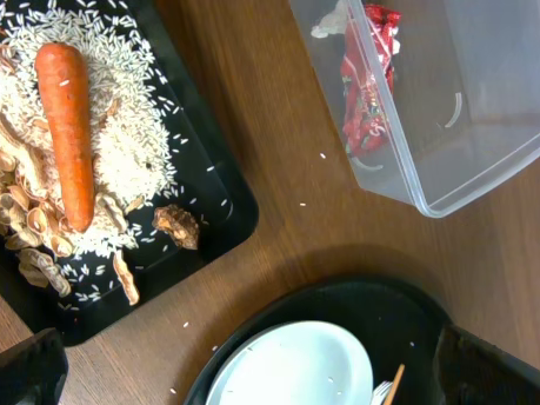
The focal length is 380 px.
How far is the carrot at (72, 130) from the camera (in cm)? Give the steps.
Actual size ≈ 12.5 cm
Edges: (57, 44), (89, 225)
Size in pixels = √((89 − 57)² + (225 − 44)²) = 184 px
Depth = focal length × actual size / size in pixels = 380 × 12.5 / 184 = 25.8 cm
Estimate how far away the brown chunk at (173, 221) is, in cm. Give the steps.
Actual size ≈ 4.1 cm
Edges: (157, 208), (196, 239)
Size in pixels = √((196 − 157)² + (239 − 208)²) = 50 px
Depth = focal length × actual size / size in pixels = 380 × 4.1 / 50 = 31.2 cm
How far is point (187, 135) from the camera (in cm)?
31.1
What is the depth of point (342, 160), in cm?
37.0
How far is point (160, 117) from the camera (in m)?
0.301
